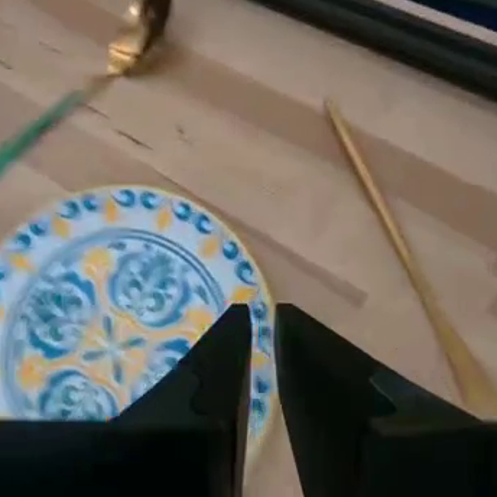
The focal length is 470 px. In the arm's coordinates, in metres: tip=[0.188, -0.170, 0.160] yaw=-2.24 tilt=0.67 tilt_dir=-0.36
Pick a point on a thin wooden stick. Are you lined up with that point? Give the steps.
Thin wooden stick: pixel (474, 382)
Going straight down, the gripper lands at: (301, 352)
Gap right in the image ≈ 0.088 m
Gap up in the image ≈ -0.016 m
Image right, in the arm's axes = (cos(yaw), sin(yaw)) = (cos(-2.24), sin(-2.24)) = (-0.620, -0.784)
Image up, in the arm's axes = (-sin(yaw), cos(yaw)) = (0.784, -0.620)
Move = gap right × image right + gap up × image up = 0.088 × (-0.620, -0.784) + (-0.016) × (0.784, -0.620) = (-0.067, -0.059) m
New position = tip + move = (0.188, -0.170) + (-0.067, -0.059) = (0.121, -0.229) m
Distance to move = √((-0.067)² + (-0.059)²) = 0.089 m
Lined up (within 0.02 m)? 0.089 ≥ 0.02, so no
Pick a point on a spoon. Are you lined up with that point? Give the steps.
Spoon: pixel (133, 46)
Going straight down, the gripper lands at: (301, 352)
Gap right in the image ≈ -0.101 m
Gap up in the image ≈ 0.202 m
Image right, in the arm's axes = (cos(yaw), sin(yaw)) = (cos(-2.24), sin(-2.24)) = (-0.620, -0.784)
Image up, in the arm's axes = (-sin(yaw), cos(yaw)) = (0.784, -0.620)
Move = gap right × image right + gap up × image up = -0.101 × (-0.620, -0.784) + 0.202 × (0.784, -0.620) = (0.221, -0.046) m
New position = tip + move = (0.188, -0.170) + (0.221, -0.046) = (0.409, -0.216) m
Distance to move = √(0.221² + (-0.046)²) = 0.226 m
Lined up (within 0.02 m)? 0.226 ≥ 0.02, so no
